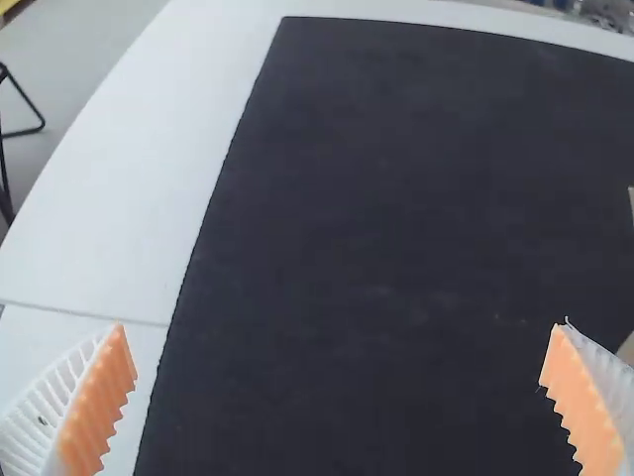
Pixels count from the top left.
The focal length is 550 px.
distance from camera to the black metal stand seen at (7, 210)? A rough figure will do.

151 cm

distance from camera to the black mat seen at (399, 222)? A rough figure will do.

55 cm

